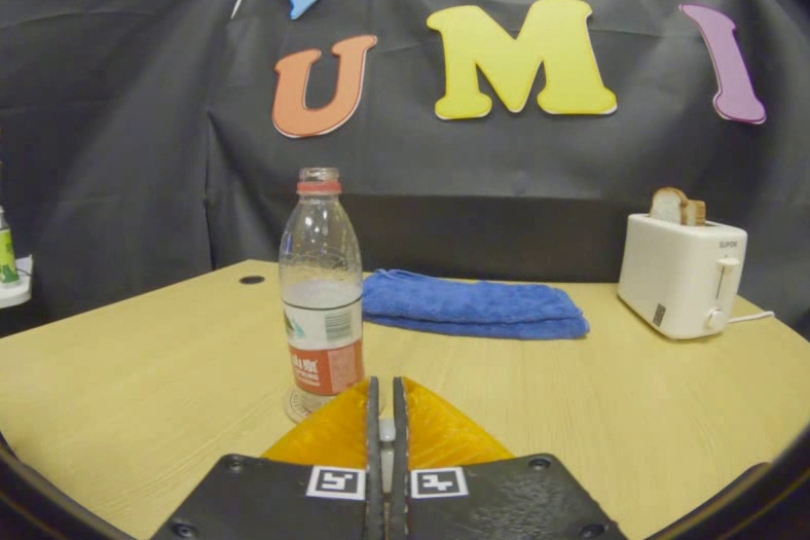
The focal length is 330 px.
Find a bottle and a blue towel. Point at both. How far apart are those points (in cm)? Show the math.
Bottle: at (320, 265), depth ≈ 20.7 cm
Blue towel: at (415, 301), depth ≈ 46.4 cm
Gap across the image ≈ 12.0 cm
Depth gap = 46.4 - 20.7 = 25.7 cm
Distance = √(gap across the image² + depth gap²) = √(12.0² + 25.7²) = 28.4 cm
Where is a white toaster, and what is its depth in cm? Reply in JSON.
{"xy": [667, 253], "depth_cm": 31.3}
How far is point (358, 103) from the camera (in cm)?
69.0
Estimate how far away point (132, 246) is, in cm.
69.2
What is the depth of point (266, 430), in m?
0.214
